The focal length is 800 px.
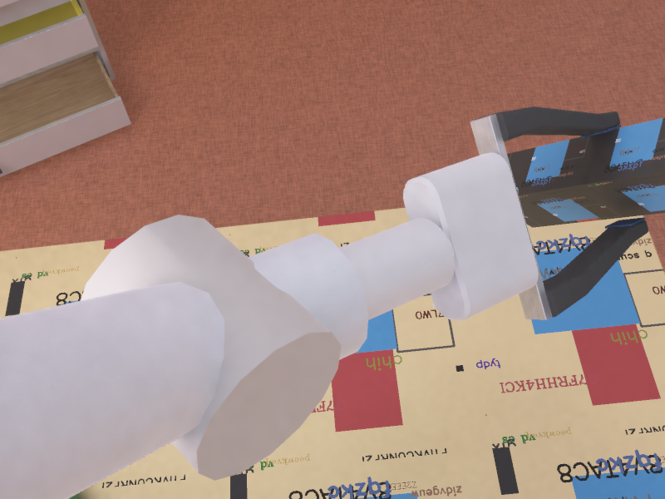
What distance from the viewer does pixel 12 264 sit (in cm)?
95.3

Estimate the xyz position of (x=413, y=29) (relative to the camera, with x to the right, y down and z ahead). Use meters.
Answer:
(0.223, -0.606, 2.218)

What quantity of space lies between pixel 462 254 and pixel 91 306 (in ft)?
0.717

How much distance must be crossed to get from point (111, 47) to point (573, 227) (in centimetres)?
171.1

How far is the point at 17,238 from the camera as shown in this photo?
1906 mm

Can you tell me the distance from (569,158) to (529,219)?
3.02 inches

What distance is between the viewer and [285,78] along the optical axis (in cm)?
214.6

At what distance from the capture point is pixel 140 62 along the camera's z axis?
2227 millimetres

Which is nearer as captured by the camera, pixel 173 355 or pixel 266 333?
pixel 173 355

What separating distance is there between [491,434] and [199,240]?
1.658 ft

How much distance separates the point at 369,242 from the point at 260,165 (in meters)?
1.584

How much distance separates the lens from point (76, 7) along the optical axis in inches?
74.94

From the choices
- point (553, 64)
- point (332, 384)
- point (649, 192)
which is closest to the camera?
point (649, 192)

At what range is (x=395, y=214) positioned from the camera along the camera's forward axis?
951mm

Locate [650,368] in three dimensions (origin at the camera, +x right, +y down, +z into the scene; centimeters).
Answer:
(32.2, 12.0, 81.6)

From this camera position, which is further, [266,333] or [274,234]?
[274,234]

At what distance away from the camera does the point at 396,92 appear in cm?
208.5

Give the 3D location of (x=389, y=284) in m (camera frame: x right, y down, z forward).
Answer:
(0.029, 0.018, 0.410)

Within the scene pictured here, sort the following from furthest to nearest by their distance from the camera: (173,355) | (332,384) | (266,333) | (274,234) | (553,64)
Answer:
(553,64) > (274,234) > (332,384) > (266,333) > (173,355)

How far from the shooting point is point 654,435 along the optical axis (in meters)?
0.776

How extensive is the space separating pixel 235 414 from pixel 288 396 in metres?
0.035

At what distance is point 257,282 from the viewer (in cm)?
36.1
